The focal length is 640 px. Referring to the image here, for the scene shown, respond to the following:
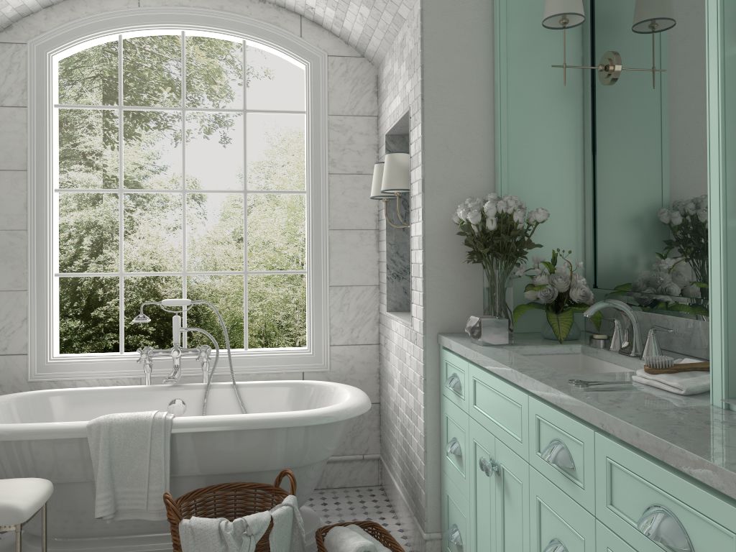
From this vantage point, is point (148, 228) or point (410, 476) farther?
point (148, 228)

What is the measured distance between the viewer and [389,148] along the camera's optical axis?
3916 mm

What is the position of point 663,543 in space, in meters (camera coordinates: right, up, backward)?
(0.57, -0.57, -1.23)

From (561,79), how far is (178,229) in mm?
6912

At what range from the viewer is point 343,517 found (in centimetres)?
368

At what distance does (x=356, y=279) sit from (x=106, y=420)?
1.80 m

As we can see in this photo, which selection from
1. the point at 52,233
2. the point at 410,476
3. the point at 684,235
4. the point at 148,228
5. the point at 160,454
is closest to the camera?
the point at 684,235

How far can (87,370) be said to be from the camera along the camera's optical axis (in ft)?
12.8

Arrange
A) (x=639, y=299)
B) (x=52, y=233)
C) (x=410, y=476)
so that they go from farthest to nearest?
(x=52, y=233)
(x=410, y=476)
(x=639, y=299)

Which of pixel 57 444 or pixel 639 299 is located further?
pixel 57 444

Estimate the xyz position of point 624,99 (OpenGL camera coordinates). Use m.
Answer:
(1.10, 0.64, -2.72)

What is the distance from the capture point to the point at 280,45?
4.10 m

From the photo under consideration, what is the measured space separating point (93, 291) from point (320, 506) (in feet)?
20.0

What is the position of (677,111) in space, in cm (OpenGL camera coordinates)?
(115, 51, -237)

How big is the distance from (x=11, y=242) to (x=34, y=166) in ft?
1.58

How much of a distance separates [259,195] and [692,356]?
24.4 feet

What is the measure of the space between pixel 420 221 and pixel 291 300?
6.34 metres

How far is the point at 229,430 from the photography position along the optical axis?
2999 mm

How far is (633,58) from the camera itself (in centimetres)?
265

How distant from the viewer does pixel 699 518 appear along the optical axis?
1183mm

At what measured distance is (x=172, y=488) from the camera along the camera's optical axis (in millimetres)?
3031

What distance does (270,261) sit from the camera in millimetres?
9119

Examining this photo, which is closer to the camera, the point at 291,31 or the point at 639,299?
the point at 639,299
